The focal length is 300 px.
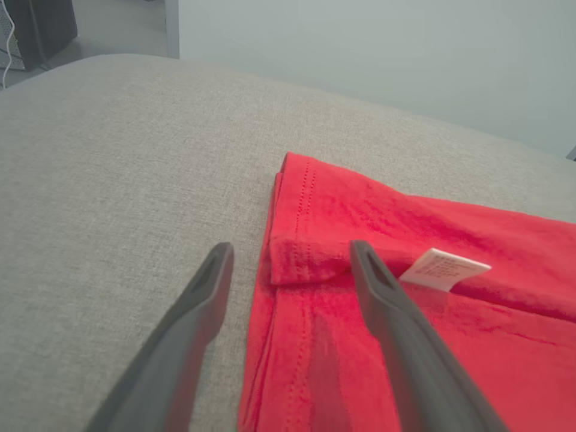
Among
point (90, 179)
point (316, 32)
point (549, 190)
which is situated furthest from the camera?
point (316, 32)

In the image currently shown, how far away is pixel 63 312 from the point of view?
0.409ft

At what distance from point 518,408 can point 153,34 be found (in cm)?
193.3

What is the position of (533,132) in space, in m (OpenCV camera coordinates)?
(0.560, -0.189, 0.638)

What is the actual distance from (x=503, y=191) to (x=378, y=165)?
0.377ft

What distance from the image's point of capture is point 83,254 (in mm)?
144

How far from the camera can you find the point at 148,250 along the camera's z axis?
5.92 inches

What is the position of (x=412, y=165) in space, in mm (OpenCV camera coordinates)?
(107, -44, 251)

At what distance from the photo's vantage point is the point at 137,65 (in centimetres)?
32.4

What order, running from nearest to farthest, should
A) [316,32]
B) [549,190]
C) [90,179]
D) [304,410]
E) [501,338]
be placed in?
[304,410] < [501,338] < [90,179] < [549,190] < [316,32]

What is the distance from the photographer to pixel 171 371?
0.202ft

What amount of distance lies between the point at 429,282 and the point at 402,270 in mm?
16

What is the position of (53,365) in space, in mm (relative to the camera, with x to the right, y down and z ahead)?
(-90, 57, 112)

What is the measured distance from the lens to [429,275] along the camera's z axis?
134 millimetres

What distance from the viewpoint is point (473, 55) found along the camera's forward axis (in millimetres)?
550

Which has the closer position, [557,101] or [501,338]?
[501,338]

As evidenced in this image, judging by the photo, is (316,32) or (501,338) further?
(316,32)

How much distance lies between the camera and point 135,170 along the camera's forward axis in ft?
0.623

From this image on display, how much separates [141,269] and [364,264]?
0.108 meters

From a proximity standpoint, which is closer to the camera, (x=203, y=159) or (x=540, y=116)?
(x=203, y=159)

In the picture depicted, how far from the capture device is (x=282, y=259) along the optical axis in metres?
0.135

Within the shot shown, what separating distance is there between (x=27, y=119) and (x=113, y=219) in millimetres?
139

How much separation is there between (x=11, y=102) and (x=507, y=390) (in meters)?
0.378
